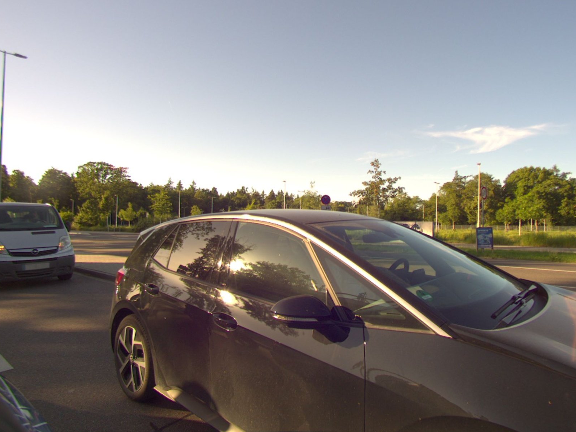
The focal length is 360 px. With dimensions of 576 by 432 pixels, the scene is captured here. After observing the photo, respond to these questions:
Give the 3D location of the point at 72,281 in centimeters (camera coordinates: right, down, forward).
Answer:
(-533, 158, 908)

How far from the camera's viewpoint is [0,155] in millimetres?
23553

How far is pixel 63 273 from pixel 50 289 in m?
0.82

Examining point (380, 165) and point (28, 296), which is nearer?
point (28, 296)

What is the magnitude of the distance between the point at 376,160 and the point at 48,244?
2442 centimetres

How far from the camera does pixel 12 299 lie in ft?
23.1

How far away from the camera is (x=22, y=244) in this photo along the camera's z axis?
8208 mm

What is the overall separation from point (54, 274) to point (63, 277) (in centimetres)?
65

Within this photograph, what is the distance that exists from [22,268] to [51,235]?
1052 mm

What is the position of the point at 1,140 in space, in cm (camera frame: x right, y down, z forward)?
(-1832, -472, 2356)

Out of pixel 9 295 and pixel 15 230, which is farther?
pixel 15 230

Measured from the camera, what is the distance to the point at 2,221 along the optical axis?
963 cm

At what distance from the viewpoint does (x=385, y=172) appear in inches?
1147

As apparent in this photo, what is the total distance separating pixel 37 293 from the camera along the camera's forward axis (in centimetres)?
750

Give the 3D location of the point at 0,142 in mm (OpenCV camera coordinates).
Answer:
(-18376, -4604, 23553)

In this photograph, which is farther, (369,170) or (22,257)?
(369,170)

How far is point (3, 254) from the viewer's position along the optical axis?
792 centimetres

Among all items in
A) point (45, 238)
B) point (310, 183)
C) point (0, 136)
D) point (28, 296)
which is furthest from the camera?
point (310, 183)

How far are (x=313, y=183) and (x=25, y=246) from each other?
161 ft

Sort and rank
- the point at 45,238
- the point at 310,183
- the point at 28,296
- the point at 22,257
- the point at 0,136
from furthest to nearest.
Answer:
the point at 310,183 > the point at 0,136 > the point at 45,238 > the point at 22,257 > the point at 28,296

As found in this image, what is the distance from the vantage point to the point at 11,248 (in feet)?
26.4

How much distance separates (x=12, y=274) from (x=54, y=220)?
6.21 ft

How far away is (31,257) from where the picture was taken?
26.8 ft
